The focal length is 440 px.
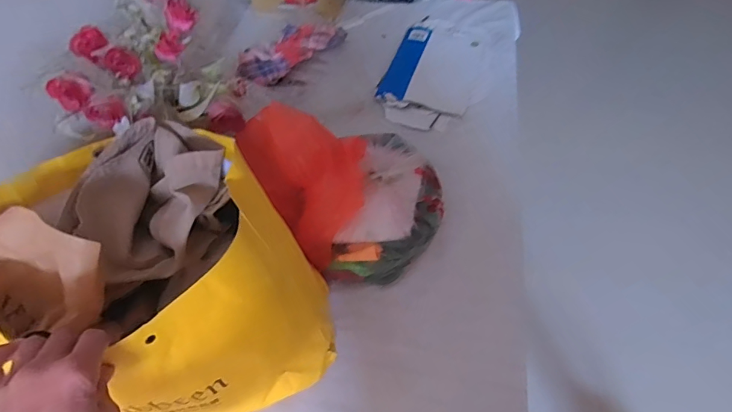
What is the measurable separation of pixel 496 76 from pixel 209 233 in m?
0.731

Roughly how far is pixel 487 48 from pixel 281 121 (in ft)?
2.005

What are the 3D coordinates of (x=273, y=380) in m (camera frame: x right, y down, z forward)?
(-0.113, 0.214, 0.535)

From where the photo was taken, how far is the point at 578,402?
119.2 centimetres

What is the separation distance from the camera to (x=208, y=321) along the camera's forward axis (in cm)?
41.7

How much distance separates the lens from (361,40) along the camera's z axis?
109.8 cm

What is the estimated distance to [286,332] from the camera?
0.506 meters

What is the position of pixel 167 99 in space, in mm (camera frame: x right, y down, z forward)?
(-321, -171, 705)

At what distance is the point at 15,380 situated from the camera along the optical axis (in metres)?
0.286

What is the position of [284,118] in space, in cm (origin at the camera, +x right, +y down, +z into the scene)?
(-12.4, -13.4, 66.6)

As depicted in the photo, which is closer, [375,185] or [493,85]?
[375,185]

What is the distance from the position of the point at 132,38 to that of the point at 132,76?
0.056 metres

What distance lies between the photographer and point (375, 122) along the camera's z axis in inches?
36.73

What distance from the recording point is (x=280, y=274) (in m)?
0.467

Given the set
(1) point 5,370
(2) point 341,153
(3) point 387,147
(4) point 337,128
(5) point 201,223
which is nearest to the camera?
(1) point 5,370

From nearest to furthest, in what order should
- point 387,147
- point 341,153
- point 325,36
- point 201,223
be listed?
point 201,223, point 341,153, point 387,147, point 325,36

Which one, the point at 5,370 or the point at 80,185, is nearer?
the point at 5,370

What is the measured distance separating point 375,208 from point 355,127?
1.079ft

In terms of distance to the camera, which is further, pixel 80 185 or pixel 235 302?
pixel 80 185

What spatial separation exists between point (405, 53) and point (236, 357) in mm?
806

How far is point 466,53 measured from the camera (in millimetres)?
1053

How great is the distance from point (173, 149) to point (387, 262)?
0.346 meters

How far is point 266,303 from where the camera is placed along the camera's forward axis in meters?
0.462
